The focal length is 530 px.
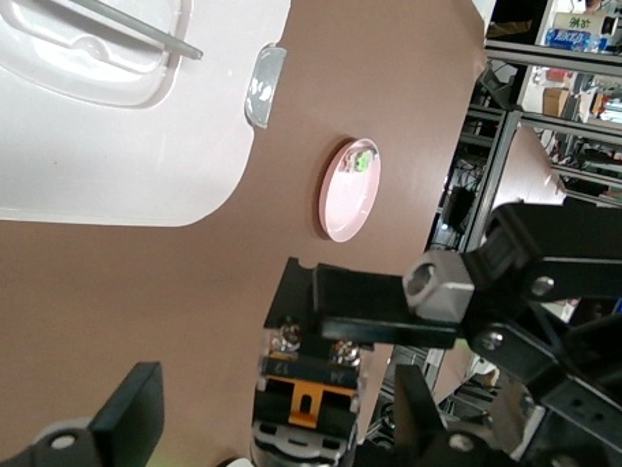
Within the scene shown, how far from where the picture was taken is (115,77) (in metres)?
0.295

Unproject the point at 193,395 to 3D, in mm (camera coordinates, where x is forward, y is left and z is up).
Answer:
(718, 158, -215)

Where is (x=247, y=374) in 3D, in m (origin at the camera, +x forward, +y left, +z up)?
(0.821, 0.097, -0.215)

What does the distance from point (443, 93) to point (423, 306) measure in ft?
3.687

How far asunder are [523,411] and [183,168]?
10.86 inches

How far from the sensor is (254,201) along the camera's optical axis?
0.698 metres

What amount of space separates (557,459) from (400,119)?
3.130 ft

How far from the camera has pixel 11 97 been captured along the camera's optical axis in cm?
25.0

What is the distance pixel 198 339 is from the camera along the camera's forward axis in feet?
2.258

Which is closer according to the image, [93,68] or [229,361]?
[93,68]

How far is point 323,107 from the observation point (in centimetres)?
77.1

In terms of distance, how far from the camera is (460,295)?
0.126m

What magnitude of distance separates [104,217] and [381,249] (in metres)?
0.861

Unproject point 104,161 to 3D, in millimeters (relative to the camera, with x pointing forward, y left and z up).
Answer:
(308, 121, 42)

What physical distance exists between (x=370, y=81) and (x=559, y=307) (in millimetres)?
754

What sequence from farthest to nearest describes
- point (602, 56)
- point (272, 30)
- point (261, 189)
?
point (602, 56) → point (261, 189) → point (272, 30)

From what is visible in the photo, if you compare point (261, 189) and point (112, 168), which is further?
point (261, 189)

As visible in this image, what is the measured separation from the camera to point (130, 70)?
11.88 inches

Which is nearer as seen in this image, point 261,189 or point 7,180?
point 7,180

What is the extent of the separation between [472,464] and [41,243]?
0.441 meters

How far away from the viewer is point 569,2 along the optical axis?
1.981 m

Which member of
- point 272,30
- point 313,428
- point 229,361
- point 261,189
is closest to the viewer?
point 313,428

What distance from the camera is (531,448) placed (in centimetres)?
15.1
